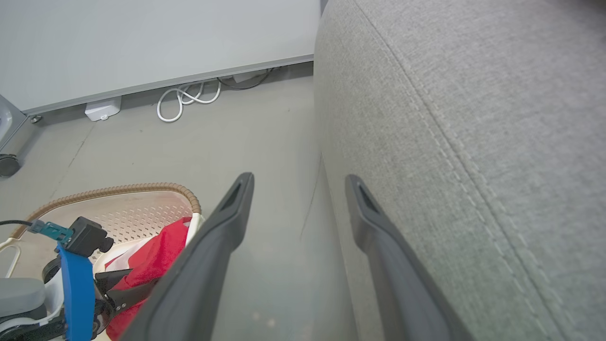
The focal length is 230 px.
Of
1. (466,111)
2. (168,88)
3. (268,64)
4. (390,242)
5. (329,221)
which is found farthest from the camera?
(168,88)

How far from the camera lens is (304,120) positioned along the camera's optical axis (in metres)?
0.61

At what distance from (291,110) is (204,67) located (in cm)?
27.0

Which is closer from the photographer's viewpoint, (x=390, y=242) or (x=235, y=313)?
(x=390, y=242)

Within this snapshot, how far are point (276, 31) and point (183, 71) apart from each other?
0.920 ft

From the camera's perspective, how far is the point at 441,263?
102 mm

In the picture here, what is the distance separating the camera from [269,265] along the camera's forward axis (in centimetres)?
40.9

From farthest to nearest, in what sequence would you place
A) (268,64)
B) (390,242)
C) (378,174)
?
(268,64)
(378,174)
(390,242)

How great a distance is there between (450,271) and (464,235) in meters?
0.02

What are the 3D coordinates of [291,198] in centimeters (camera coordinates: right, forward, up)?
(-2.2, 48.3, -6.3)

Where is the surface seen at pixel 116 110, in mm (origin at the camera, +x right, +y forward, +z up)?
(-585, 705, 182)

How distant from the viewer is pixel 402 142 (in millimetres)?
133

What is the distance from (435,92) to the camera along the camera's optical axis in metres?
0.13

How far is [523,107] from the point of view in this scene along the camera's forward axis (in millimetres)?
101

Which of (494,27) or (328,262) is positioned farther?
(328,262)

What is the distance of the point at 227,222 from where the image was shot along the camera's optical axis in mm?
79

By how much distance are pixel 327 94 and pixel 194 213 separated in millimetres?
225

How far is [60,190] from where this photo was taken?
0.55 metres

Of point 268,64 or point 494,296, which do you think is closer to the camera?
point 494,296

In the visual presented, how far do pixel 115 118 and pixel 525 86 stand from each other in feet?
2.99

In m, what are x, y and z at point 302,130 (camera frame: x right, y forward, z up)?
(0.002, 0.593, 0.095)

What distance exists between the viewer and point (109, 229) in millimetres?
391

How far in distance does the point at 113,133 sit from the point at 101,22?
11.56 inches
